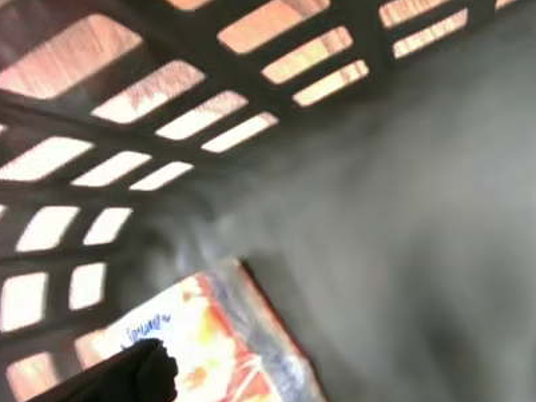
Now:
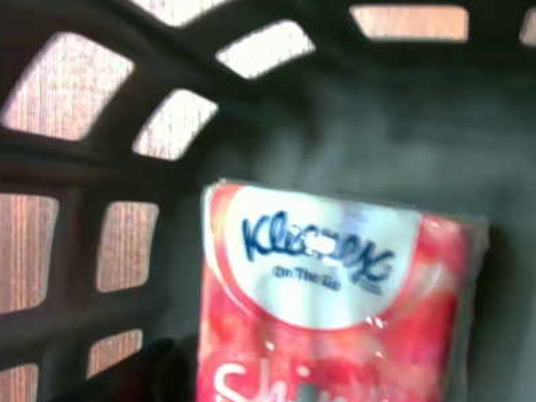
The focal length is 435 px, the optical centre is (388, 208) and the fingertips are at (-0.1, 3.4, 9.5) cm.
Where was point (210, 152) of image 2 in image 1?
[116, 286]
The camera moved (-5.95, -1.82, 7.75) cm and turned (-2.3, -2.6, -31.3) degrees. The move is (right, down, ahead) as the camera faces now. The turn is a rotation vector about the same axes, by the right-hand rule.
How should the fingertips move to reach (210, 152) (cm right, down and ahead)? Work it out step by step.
Match in image 1: (116, 286)
Lens distortion: small
With the camera's turn undone = (116, 286) rotated by (2.3, 2.6, 31.3) degrees = (146, 124)
Disparity in x = 146 - 210 = -64 px
Pixels from centre = 146 - 388 = -242 px
Depth = (focal length × move right - pixels from centre × move ahead) / disparity = (435 × (-5.95) - (-242) × 7.75) / (-64) = (-2588.25 - (-1875.5)) / (-64) = -712.75 / (-64) = 11.1 cm
Right of the camera = (x - centre x) × depth / focal length = (210 - 388) × 11.1 / 435 = -4.5 cm
Down from the camera = (y - centre y) × depth / focal length = (152 - 208) × 11.1 / 435 = -1.4 cm
From the fingertips = (right, down, depth) - fingertips = (-4.5, -1.4, 11.1) - (-0.1, 3.4, 9.5) = (-4.4, -4.8, 1.6) cm
If I closed now, would that point be between the fingertips? no
